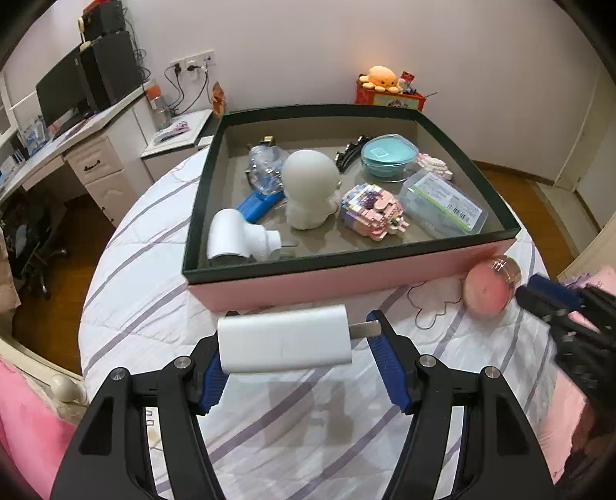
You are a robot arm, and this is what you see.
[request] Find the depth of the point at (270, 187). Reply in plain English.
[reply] By my estimate, the point at (270, 187) is 221 mm from the camera.
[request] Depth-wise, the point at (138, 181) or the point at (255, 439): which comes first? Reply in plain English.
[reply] Of the two, the point at (138, 181) and the point at (255, 439), the one nearest the camera is the point at (255, 439).
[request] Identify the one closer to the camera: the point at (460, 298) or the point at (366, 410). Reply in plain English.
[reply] In the depth comparison of the point at (460, 298) and the point at (366, 410), the closer one is the point at (366, 410).
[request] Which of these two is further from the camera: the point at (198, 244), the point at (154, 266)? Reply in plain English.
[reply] Out of the point at (198, 244) and the point at (154, 266), the one further from the camera is the point at (154, 266).
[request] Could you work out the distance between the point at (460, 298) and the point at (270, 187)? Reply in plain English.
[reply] The actual distance between the point at (460, 298) and the point at (270, 187) is close to 205 mm.
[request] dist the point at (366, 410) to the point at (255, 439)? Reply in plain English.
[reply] The 3D distance between the point at (366, 410) and the point at (255, 439) comes to 78 mm.
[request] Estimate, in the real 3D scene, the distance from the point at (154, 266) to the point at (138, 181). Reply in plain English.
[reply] The straight-line distance between the point at (154, 266) and the point at (138, 181) is 978 mm.
